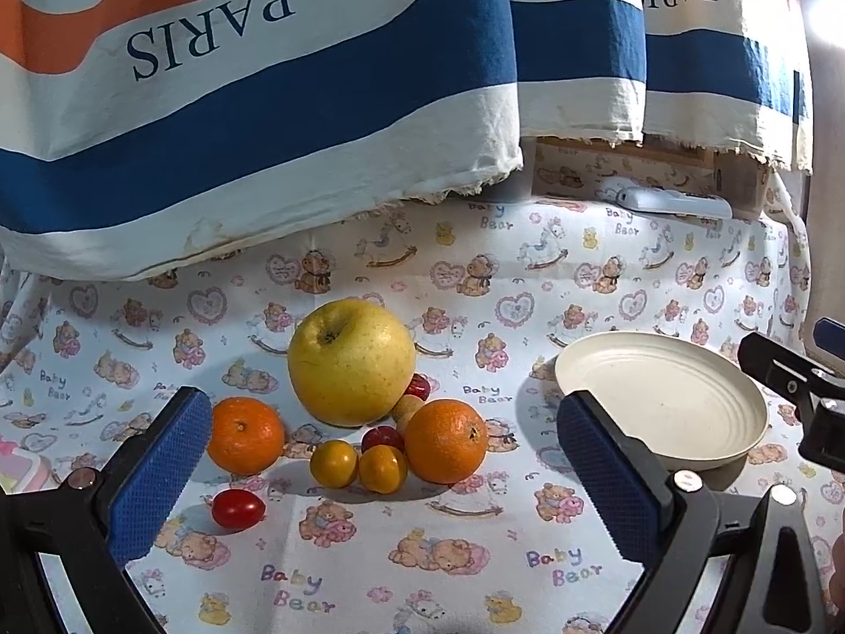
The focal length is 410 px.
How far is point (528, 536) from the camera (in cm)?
17.5
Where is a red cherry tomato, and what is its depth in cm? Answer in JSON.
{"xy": [237, 508], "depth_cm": 17.7}
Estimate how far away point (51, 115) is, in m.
0.218
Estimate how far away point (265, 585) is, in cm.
14.7
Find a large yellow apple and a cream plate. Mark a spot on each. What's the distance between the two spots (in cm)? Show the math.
Large yellow apple: pixel (352, 358), depth ≈ 24.0 cm
Cream plate: pixel (671, 394), depth ≈ 27.3 cm
Gap in the image plane ≈ 26.8 cm
Depth gap = 27.3 - 24.0 = 3.3 cm
Total distance = √(gap in the image plane² + depth gap²) = √(26.8² + 3.3²) = 27.0 cm
